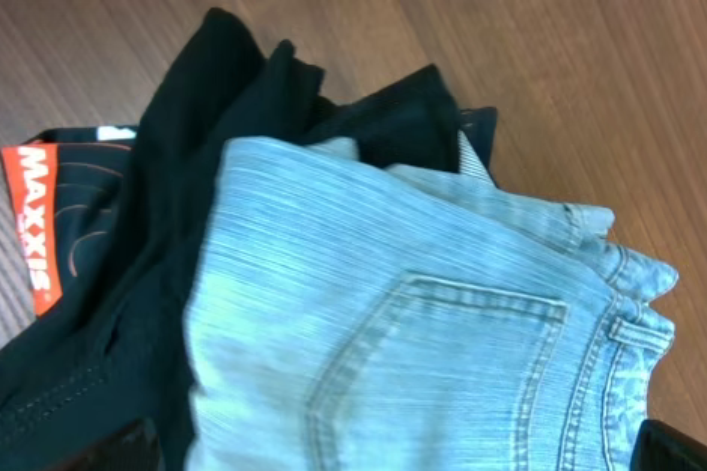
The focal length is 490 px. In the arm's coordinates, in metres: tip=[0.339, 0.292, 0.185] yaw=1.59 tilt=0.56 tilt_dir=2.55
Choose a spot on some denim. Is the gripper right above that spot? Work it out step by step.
Denim: at (427, 337)
Spot straight below the gripper: (306, 350)
Offset right in the picture ≈ 0.053 m
Offset up in the picture ≈ 0.004 m
Picture right, in the arm's axes = (cos(yaw), sin(yaw)) = (cos(1.59), sin(1.59)) = (-0.019, 1.000)
Picture up, in the arm's axes = (-sin(yaw), cos(yaw)) = (-1.000, -0.019)
Move = offset right * picture right + offset up * picture up = 0.053 * (-0.019, 1.000) + 0.004 * (-1.000, -0.019) = (-0.005, 0.053) m
New position = tip + move = (0.339, 0.292) + (-0.005, 0.053) = (0.334, 0.345) m
Length of the move = sqrt((-0.005)^2 + 0.053^2) = 0.053 m
Lined up (within 0.02 m)? 0.053 >= 0.02, so no
